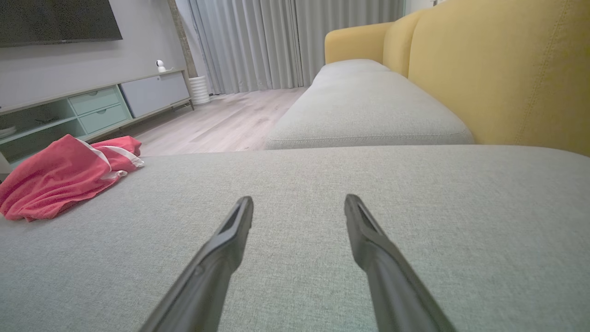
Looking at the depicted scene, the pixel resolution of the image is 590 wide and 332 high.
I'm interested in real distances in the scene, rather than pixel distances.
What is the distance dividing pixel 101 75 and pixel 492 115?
301.5 cm

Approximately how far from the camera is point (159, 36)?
109.08 inches

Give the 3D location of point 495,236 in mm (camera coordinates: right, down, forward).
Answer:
(181, 47, 199)

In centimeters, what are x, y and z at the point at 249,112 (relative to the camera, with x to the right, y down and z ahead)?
(-50.3, -79.0, 247.3)

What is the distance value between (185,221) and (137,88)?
8.221ft

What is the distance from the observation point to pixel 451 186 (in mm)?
268

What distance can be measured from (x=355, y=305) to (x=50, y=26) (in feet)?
9.190

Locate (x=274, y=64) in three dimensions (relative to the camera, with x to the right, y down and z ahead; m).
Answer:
(-0.322, -1.863, 3.508)

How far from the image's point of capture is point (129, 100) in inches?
80.63

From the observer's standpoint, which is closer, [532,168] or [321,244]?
[321,244]

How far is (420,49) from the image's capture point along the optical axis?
1.109 meters

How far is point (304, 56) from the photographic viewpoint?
336.6cm

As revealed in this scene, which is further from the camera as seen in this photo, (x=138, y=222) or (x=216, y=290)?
(x=138, y=222)

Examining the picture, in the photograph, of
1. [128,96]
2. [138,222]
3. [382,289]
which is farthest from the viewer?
[128,96]

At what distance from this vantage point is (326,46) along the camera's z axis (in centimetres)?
258.5

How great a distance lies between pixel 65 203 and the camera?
0.327 m

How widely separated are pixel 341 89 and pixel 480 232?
33.53 inches

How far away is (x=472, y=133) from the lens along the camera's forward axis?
59.3 cm

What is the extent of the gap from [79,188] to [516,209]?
583 mm

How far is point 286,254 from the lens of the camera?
8.20 inches

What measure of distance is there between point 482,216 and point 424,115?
447 millimetres

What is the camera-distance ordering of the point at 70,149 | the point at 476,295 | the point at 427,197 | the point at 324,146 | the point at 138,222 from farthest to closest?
the point at 324,146 → the point at 70,149 → the point at 138,222 → the point at 427,197 → the point at 476,295

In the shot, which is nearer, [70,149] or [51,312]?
[51,312]
